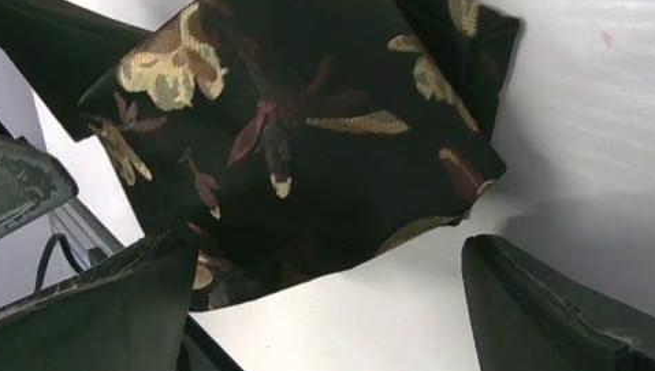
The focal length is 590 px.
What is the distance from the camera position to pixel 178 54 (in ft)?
0.430

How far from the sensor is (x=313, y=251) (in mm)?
138

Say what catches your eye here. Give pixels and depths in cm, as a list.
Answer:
- floral cloth (296, 132): 12.7 cm

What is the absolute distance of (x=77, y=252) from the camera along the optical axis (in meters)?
0.614

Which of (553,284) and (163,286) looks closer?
(553,284)

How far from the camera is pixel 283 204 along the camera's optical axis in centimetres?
13.5

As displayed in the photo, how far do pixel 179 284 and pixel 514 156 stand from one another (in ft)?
0.278

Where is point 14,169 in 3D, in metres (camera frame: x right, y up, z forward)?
(-0.083, 0.004, 0.156)

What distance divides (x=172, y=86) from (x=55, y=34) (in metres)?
0.128

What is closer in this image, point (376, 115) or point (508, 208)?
point (376, 115)

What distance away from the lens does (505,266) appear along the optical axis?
0.116 meters

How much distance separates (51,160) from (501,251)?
11.6 cm

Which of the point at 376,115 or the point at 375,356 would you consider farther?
the point at 375,356

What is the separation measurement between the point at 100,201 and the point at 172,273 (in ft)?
1.366

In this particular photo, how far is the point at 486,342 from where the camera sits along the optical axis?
12.8 centimetres

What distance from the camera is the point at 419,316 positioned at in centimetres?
19.2

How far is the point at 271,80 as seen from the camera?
4.97 inches

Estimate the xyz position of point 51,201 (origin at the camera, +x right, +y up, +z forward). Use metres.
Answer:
(-0.075, -0.004, 0.160)
